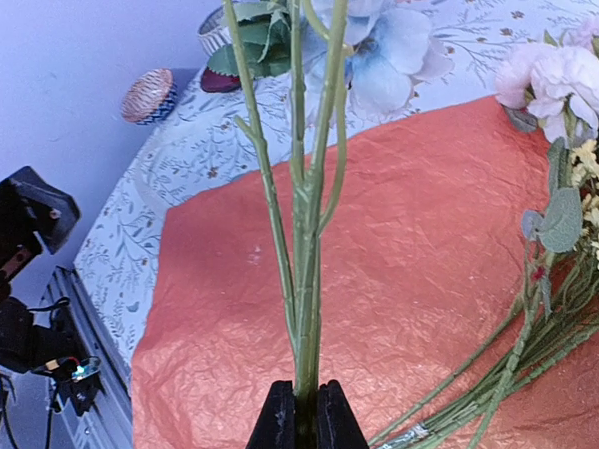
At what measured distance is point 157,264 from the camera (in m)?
0.382

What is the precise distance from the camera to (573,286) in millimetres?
144

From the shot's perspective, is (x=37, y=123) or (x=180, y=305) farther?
(x=37, y=123)

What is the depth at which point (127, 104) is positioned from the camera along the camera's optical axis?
0.536 metres

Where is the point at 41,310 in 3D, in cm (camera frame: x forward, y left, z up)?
(49.0, 47.7, -16.0)

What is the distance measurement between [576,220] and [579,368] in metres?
0.099

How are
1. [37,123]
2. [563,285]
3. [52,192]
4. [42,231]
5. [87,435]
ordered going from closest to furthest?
1. [563,285]
2. [52,192]
3. [42,231]
4. [87,435]
5. [37,123]

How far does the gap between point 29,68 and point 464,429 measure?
2.305 ft

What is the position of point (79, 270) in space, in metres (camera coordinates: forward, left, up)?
(0.484, 0.368, -0.078)

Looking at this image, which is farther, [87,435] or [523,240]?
[87,435]

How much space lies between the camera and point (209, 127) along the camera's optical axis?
454 millimetres

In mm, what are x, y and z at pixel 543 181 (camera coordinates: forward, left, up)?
(209, -183, 32)

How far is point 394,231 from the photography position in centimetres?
25.5

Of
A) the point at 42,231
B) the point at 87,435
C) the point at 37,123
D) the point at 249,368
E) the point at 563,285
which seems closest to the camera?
the point at 563,285

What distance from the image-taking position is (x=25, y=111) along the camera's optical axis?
41.6 cm

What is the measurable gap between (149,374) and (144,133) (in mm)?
469

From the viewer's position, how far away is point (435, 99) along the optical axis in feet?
0.953

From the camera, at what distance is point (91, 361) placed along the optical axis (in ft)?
1.156

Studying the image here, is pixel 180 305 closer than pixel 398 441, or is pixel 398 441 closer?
pixel 398 441

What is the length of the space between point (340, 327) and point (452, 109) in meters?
0.213

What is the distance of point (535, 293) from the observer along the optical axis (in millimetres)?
157

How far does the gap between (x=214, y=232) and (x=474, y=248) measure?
0.252m

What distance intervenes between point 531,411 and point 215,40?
0.532m
